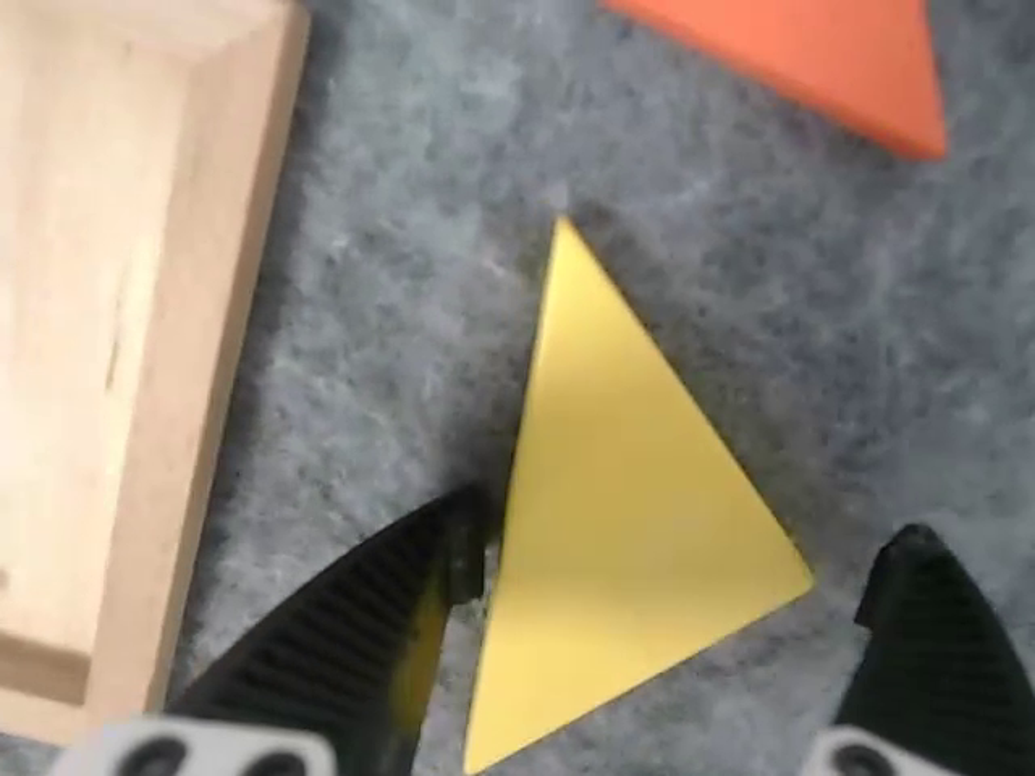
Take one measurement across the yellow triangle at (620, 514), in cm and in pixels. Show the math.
Actual size ≈ 4.2 cm
Opposite edges: (510, 495), (789, 543)
Size in the image = √((789 - 510)² + (543 - 495)²) = 283 px
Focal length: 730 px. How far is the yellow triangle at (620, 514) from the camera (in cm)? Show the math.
Distance = focal length · actual size / size in the image = 730 · 4.2 / 283 = 10.8 cm
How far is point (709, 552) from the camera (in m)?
0.111
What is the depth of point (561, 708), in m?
0.121
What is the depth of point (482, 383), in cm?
11.0
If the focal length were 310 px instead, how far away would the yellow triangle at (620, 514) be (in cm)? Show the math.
Distance = focal length · actual size / size in the image = 310 · 4.2 / 283 = 4.6 cm
